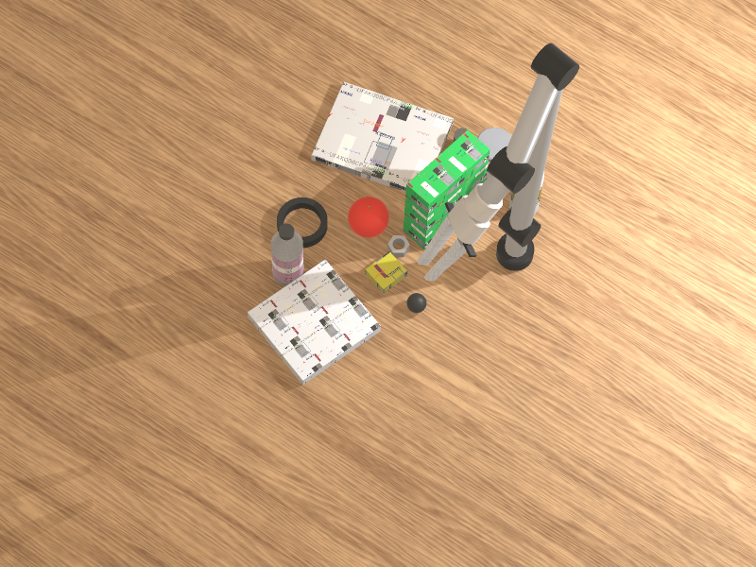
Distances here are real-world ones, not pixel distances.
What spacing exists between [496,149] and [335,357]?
0.537m

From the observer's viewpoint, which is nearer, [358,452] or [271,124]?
[358,452]

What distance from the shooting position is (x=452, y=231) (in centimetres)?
405.1

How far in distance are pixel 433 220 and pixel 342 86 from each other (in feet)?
1.324

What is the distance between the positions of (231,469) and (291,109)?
2.616ft

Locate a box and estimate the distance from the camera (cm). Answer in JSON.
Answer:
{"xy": [443, 186], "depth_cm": 433.9}

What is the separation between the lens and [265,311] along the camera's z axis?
4.420 meters

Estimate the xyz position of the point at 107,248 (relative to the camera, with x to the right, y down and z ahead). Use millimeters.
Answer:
(-544, -71, 4499)

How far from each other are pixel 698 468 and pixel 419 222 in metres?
0.727

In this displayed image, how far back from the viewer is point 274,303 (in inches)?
174.31

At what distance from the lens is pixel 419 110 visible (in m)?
4.618

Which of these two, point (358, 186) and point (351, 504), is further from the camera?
point (358, 186)

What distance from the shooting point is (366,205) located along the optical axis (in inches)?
175.79

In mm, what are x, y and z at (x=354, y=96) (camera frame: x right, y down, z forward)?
(-48, -386, 4628)

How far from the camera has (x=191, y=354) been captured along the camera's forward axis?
4.406 m

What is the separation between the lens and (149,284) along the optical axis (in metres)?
4.467

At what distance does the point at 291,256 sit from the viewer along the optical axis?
4.351m
